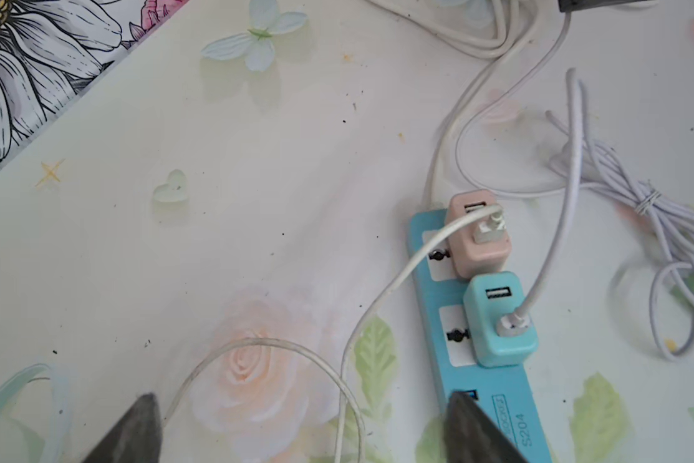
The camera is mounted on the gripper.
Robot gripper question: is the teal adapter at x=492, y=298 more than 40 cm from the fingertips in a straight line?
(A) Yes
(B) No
B
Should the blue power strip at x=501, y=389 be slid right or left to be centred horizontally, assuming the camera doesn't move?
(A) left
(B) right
A
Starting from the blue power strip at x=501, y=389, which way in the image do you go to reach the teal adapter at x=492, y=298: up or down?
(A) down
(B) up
B
